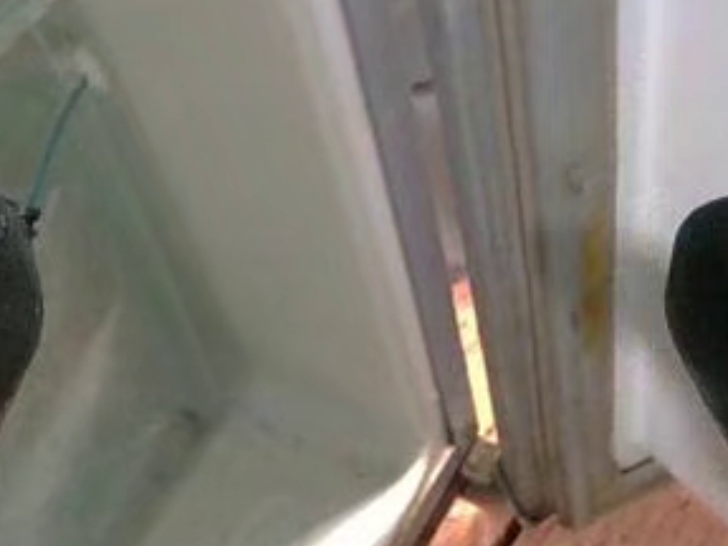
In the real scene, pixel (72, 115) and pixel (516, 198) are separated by 13.2 centimeters, point to point.
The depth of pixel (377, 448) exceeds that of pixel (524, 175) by 15.5 centimeters.
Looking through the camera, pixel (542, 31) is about 21.8 centimeters away.
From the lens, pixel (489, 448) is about 40.5 centimeters away.
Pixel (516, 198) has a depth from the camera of 27.1 centimeters.
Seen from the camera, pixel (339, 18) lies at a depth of 23.8 centimeters.
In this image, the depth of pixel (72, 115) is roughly 29.8 centimeters.
